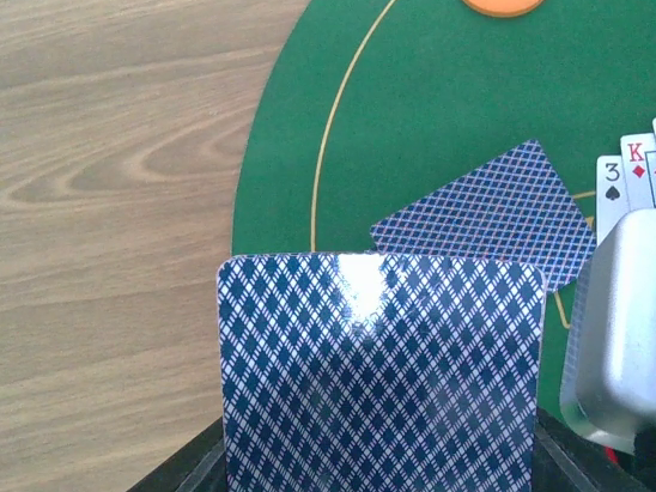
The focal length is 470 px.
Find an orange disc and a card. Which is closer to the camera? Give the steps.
Orange disc: pixel (487, 1), depth ≈ 22.7 cm
Card: pixel (613, 205), depth ≈ 20.3 cm
Comparison: 20.3 < 22.7
Answer: card
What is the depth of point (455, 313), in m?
0.081
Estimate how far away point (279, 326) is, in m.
0.079
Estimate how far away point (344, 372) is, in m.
0.082
